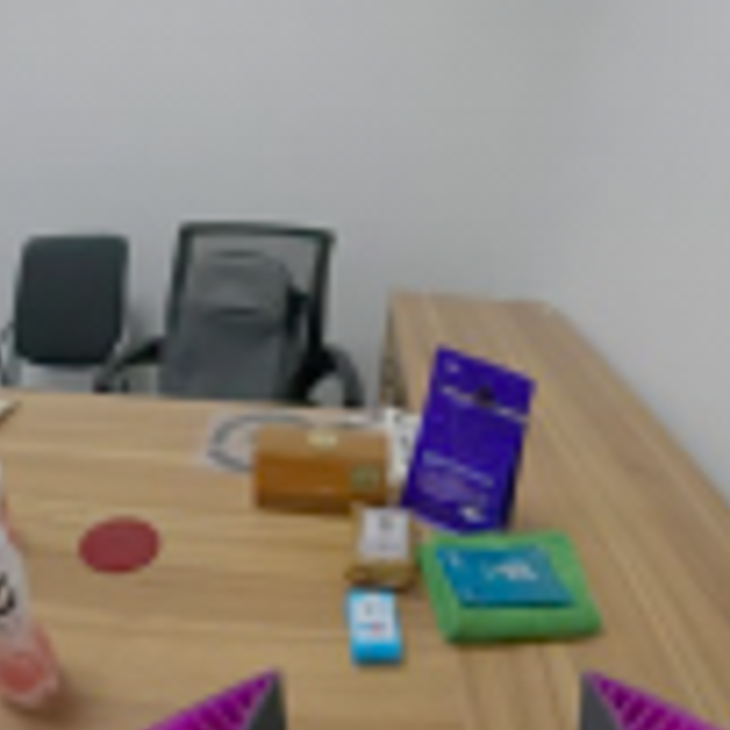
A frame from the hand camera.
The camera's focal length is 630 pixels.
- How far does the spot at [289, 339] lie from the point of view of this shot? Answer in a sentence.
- Measured from the camera, the spot at [289, 339] is 5.0 feet away.
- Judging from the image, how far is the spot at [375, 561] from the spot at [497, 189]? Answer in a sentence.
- The segment joining the spot at [375, 561] and the spot at [497, 189] has a length of 5.2 feet.
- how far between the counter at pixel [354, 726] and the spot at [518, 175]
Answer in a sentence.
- The Euclidean distance from the counter at pixel [354, 726] to the spot at [518, 175] measures 5.9 feet.
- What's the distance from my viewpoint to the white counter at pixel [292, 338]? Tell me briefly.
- I can't find the white counter in this picture.
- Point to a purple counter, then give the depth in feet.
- I can't answer that: there isn't a purple counter in the photo.
